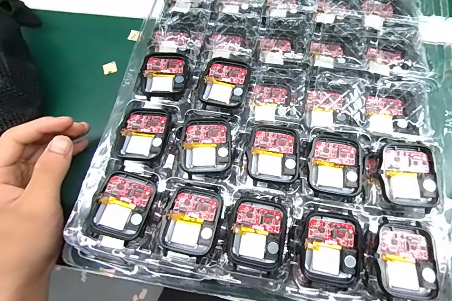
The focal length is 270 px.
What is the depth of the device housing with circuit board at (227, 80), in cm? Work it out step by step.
Edges: (230, 60), (218, 106)
True size ~ 3.9 cm
Size in the image = sqrt((230 - 218)**2 + (106 - 60)**2) = 48 px
Distance = focal length * true size / size in the image = 270 * 3.9 / 48 = 21.9 cm
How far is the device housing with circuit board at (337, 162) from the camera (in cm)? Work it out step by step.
Edges: (329, 136), (329, 193)
True size ~ 4.2 cm
Size in the image = 193 - 136 = 57 px
Distance = focal length * true size / size in the image = 270 * 4.2 / 57 = 19.9 cm
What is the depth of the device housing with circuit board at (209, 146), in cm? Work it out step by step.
Edges: (206, 118), (206, 173)
True size ~ 4.2 cm
Size in the image = 173 - 118 = 55 px
Distance = focal length * true size / size in the image = 270 * 4.2 / 55 = 20.6 cm
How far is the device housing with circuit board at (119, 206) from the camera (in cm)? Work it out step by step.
Edges: (132, 176), (112, 236)
True size ~ 4.6 cm
Size in the image = sqrt((132 - 112)**2 + (236 - 176)**2) = 63 px
Distance = focal length * true size / size in the image = 270 * 4.6 / 63 = 19.7 cm
